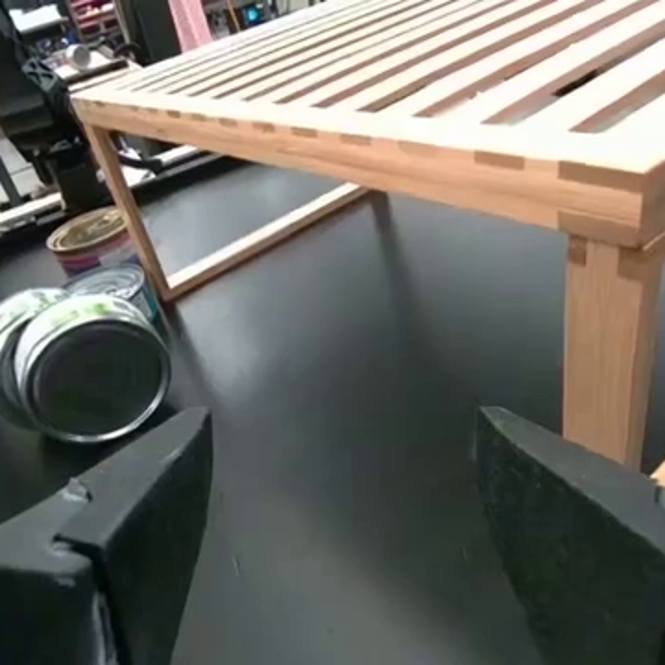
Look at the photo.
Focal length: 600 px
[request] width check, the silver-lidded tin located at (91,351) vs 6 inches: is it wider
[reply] no
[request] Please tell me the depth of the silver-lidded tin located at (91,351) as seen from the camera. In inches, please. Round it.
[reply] around 13 inches
